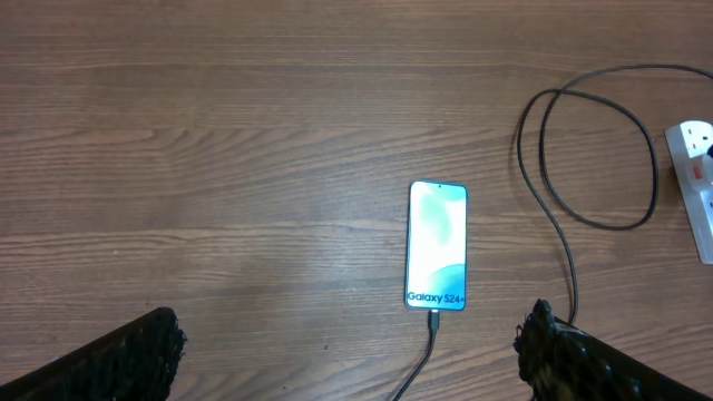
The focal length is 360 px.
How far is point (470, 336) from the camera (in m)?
0.442
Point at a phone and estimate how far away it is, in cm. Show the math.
Position in the image: (437, 257)
Opposite edges: (434, 309), (440, 182)
Span in pixels = √((440 - 434)² + (309 - 182)²) = 127 px
Real span ≈ 15.8 cm
Depth = focal length × real span / span in pixels = 360 × 15.8 / 127 = 44.8 cm
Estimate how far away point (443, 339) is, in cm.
43.7
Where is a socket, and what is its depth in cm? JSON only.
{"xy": [689, 137], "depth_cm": 52.0}
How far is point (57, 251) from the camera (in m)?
0.395
